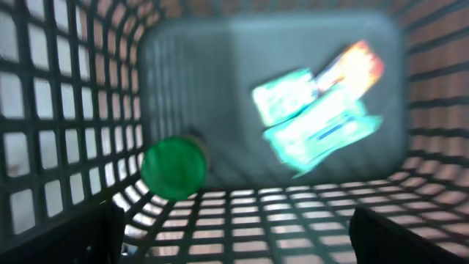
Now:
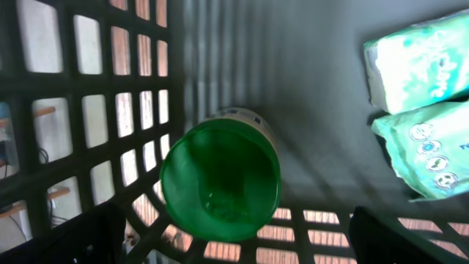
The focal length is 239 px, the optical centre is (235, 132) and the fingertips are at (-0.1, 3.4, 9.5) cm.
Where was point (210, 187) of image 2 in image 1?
[169, 172]
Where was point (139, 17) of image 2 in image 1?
[123, 87]
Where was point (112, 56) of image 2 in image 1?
[112, 108]
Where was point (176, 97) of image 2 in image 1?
[145, 130]
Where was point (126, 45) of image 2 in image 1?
[118, 102]
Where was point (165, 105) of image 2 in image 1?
[140, 134]
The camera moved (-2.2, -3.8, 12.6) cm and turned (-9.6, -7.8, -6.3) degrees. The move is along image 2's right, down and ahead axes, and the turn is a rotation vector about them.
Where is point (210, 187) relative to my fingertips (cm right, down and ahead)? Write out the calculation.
Same point in image 1: (169, 172)
Lens distortion: small
Corrected for the turn = (169, 172) rotated by (9.6, 7.8, 6.3) degrees = (202, 126)
Parallax in y = 126 - 187 = -61 px
Pixels from centre = 126 - 132 = -6 px
Depth = (focal length · move down - pixels from centre · move ahead) / parallax = (239 · (-3.8) - (-6) · 12.6) / (-61) = (-908.2 - (-75.6)) / (-61) = -832.6 / (-61) = 13.6 cm
Right of the camera = (x - centre x) · depth / focal length = (210 - 235) · 13.6 / 239 = -1.4 cm
Down from the camera = (y - centre y) · depth / focal length = (187 - 132) · 13.6 / 239 = 3.1 cm
Offset = (right, down, depth) - fingertips = (-1.4, 3.1, 13.6) - (-0.1, 3.4, 9.5) = (-1.3, -0.3, 4.1) cm
Between the fingers? no
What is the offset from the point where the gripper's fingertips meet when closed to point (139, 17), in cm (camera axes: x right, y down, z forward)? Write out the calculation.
Same point in image 1: (123, 87)
Lens distortion: small
Corrected for the turn = (123, 87) rotated by (9.6, 7.8, 6.3) degrees = (164, 37)
Parallax in x = 164 - 139 = 25 px
Pixels from centre = 164 - 235 = -71 px
Depth = (focal length · move right - pixels from centre · move ahead) / parallax = (239 · (-2.2) - (-71) · 12.6) / 25 = (-525.8 - (-894.6)) / 25 = 368.8 / 25 = 14.8 cm
Right of the camera = (x - centre x) · depth / focal length = (139 - 235) · 14.8 / 239 = -5.9 cm
Down from the camera = (y - centre y) · depth / focal length = (17 - 132) · 14.8 / 239 = -7.1 cm
Offset = (right, down, depth) - fingertips = (-5.9, -7.1, 14.8) - (-0.1, 3.4, 9.5) = (-5.8, -10.5, 5.3) cm
Between the fingers? no
